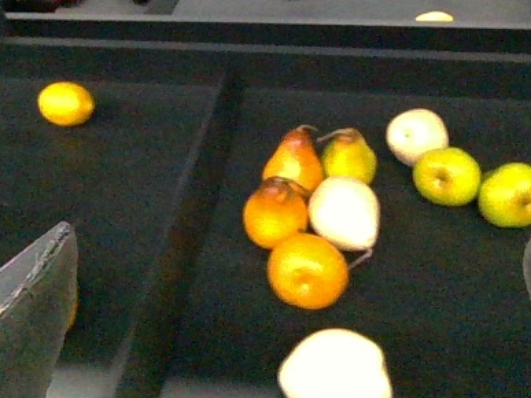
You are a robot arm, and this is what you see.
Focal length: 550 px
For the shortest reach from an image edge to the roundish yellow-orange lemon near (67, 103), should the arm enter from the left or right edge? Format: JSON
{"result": "left"}
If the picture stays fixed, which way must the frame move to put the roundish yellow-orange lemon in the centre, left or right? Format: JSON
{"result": "left"}
